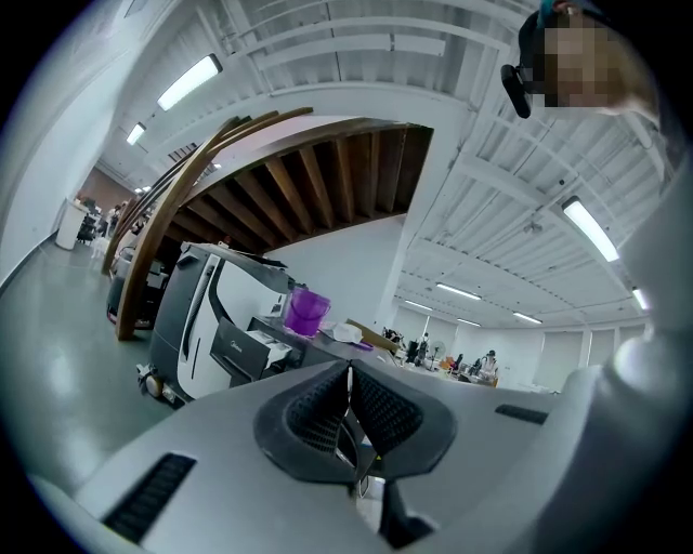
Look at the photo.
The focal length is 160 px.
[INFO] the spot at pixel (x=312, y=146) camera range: 1.077 metres.
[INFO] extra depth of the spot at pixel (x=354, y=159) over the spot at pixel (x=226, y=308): 0.571 metres.
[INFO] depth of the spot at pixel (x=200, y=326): 0.640 metres.
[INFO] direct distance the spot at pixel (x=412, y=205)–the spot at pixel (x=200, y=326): 2.145 metres.
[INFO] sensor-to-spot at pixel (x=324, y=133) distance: 0.931 metres.
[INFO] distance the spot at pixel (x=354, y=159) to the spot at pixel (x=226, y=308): 1.505 metres.
